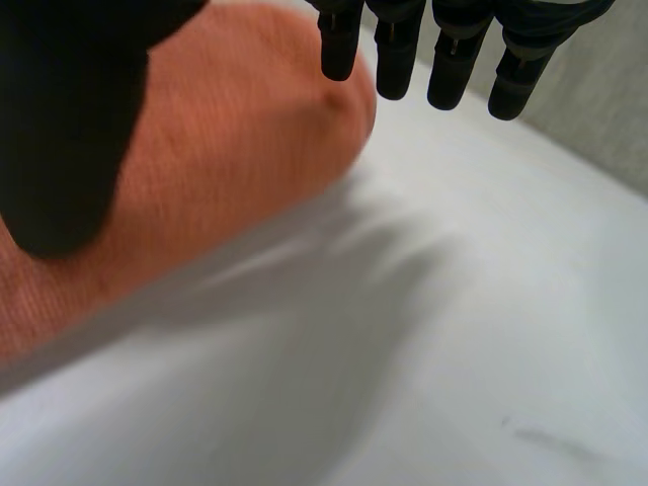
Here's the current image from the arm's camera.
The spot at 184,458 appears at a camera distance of 11.9 centimetres.
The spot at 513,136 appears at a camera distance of 51.5 centimetres.
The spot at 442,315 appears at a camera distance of 19.8 centimetres.
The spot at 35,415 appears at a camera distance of 11.4 centimetres.
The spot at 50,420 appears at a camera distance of 11.4 centimetres.
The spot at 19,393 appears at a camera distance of 11.7 centimetres.
